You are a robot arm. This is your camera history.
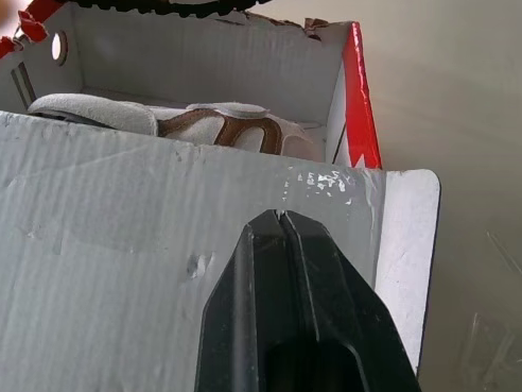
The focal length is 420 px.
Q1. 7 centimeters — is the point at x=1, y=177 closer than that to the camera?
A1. No

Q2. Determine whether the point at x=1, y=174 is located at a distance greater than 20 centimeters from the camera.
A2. No

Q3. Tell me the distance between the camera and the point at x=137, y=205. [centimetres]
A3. 12.1 centimeters

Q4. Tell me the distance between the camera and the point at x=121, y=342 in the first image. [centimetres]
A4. 10.6 centimeters

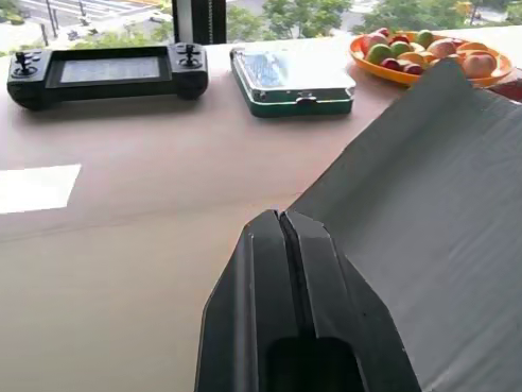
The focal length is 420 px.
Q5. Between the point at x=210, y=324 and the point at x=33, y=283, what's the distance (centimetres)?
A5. 24.5 centimeters

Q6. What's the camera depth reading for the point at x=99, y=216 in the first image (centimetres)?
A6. 11.9 centimeters

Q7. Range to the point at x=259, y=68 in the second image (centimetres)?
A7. 52.2 centimeters

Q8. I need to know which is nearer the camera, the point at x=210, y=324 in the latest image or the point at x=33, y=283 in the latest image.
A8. The point at x=210, y=324 in the latest image

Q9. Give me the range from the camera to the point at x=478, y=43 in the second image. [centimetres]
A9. 58.3 centimeters

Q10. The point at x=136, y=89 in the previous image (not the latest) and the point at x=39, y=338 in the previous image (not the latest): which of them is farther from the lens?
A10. The point at x=136, y=89 in the previous image (not the latest)

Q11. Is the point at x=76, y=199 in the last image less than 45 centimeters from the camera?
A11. Yes

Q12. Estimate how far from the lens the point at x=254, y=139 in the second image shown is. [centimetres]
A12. 44.9 centimeters

